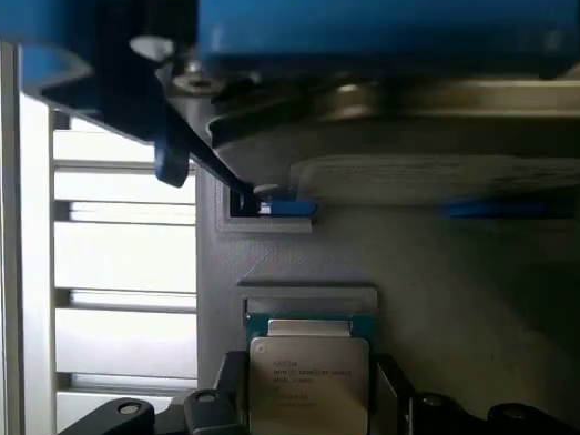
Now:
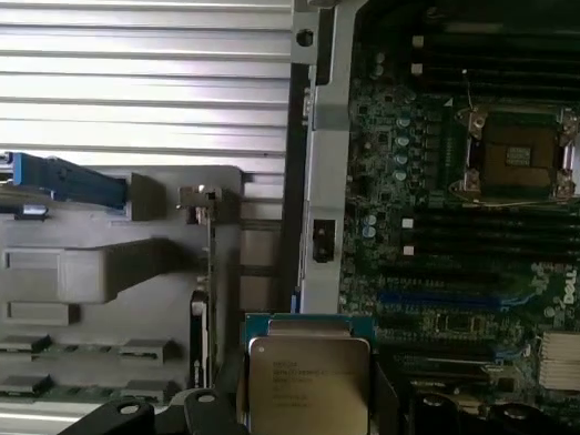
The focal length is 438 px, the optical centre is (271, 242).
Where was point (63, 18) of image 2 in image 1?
out of view
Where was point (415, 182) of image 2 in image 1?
out of view
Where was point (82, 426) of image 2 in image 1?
on the gripper
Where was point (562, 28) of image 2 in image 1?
out of view
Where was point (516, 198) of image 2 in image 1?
out of view
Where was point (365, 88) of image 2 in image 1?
out of view
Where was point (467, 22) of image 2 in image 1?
out of view
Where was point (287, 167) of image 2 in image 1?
out of view
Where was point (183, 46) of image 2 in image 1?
out of view
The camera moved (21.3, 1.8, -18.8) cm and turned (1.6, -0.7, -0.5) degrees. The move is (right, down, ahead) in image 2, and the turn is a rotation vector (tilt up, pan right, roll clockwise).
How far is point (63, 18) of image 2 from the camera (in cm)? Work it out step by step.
Match in image 1: out of view, so can't triangulate
Depth by eye ≈ 36.8 cm
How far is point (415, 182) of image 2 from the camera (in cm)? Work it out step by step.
Match in image 1: out of view, so can't triangulate
Depth by eye ≈ 34.5 cm
